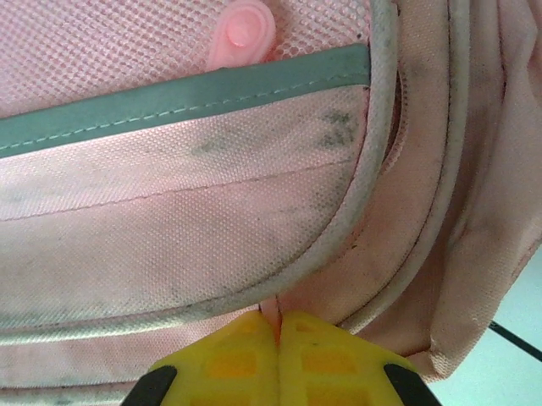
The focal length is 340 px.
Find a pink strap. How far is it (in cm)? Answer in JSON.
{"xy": [243, 38], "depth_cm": 7.3}
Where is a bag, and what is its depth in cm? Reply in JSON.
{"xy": [351, 178], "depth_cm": 7.3}
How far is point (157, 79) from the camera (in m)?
0.077
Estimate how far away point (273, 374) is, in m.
0.061
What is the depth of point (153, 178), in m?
0.080
